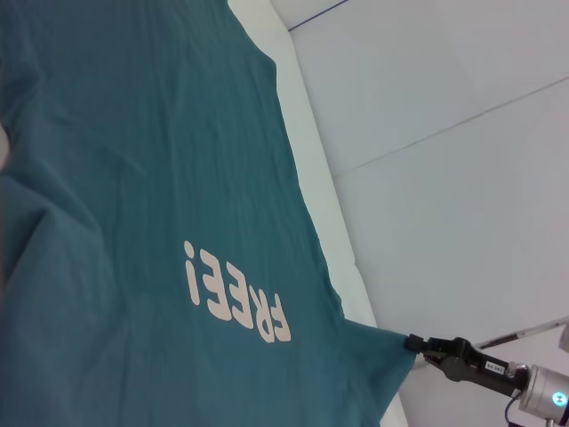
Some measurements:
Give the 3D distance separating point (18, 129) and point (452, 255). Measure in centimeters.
~75.6 cm.
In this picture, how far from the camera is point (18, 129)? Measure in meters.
~0.267 m.
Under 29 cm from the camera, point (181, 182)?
No.
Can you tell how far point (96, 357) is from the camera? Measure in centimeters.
~25.0 cm.
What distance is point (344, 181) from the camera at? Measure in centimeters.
~102.6 cm.
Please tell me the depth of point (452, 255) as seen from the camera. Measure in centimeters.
~89.1 cm.
